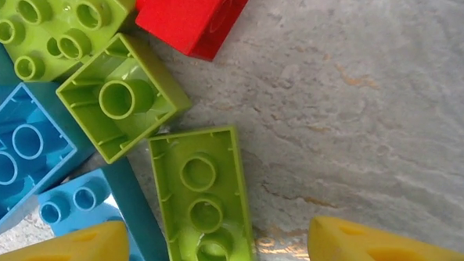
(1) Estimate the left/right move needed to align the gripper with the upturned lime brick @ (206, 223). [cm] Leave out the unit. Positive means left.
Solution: +0.4
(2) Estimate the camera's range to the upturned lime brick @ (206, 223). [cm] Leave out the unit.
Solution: 11.6
